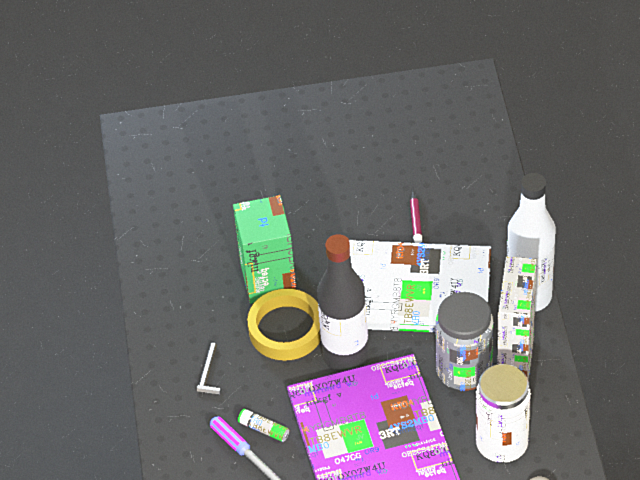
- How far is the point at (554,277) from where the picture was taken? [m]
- Around 3.74 m.
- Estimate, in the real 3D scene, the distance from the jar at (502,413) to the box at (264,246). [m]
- Around 0.39 m.
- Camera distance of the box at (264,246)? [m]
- Around 2.87 m.
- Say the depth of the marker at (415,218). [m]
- Around 3.02 m.
